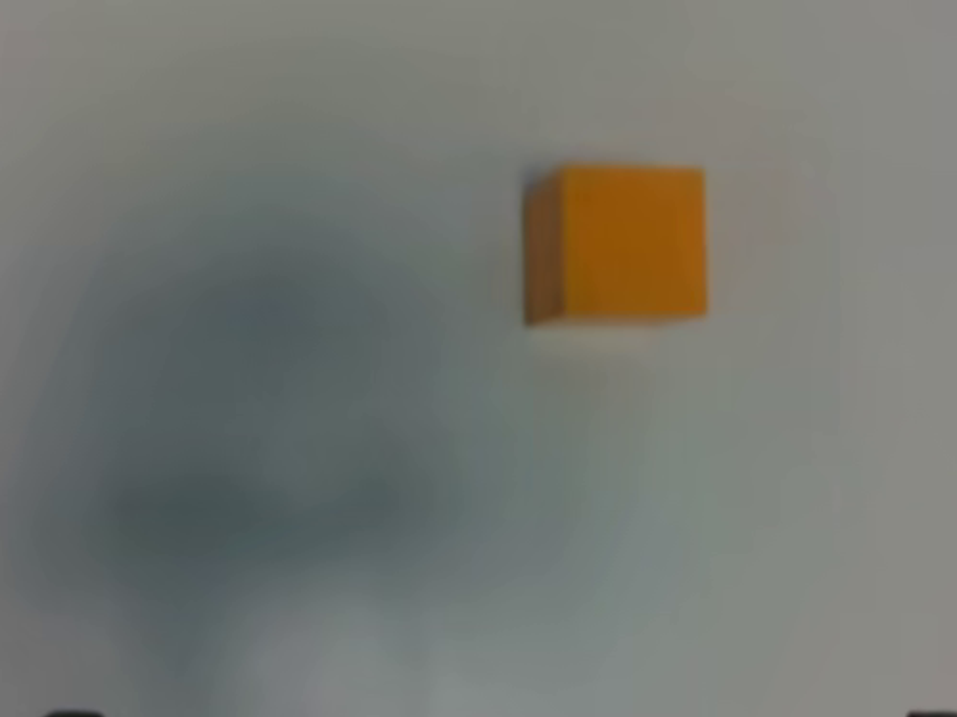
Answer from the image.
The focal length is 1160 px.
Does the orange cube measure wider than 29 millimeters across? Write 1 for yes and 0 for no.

1

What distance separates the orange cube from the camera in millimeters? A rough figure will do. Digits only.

309

